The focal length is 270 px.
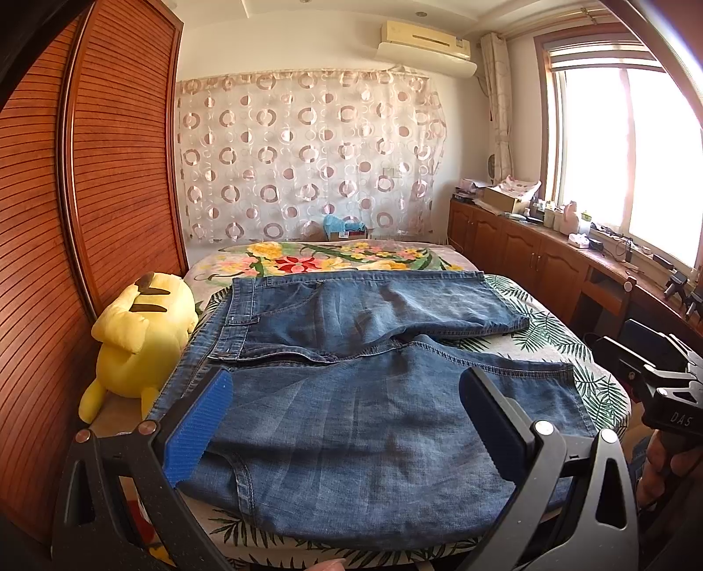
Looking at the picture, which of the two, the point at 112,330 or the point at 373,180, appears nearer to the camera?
the point at 112,330

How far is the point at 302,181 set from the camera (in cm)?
195.5

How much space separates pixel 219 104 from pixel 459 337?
2201 millimetres

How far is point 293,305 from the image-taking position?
1.427 ft

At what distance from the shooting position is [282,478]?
181 mm

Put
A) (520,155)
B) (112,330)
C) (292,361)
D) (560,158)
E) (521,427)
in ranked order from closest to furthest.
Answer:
(521,427), (292,361), (112,330), (560,158), (520,155)

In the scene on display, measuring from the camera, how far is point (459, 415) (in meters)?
0.238

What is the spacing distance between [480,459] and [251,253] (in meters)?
1.323

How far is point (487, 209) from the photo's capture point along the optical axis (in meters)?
1.748

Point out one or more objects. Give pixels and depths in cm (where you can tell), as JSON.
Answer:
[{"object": "yellow plush toy", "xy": [141, 338], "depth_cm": 43.7}, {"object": "floral bedsheet", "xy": [334, 262], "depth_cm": 131.3}, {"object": "slatted wooden wardrobe", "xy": [88, 220]}]

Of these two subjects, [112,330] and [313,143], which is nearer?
[112,330]

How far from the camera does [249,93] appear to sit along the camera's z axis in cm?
153.5

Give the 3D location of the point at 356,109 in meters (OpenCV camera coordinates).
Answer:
(0.097, -1.445, 1.744)

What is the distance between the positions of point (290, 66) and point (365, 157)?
0.979 m

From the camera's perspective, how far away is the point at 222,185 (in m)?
1.853

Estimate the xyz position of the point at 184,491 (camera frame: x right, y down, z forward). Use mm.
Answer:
(-138, 168, 161)

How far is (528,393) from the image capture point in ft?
0.871

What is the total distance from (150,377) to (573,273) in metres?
1.779
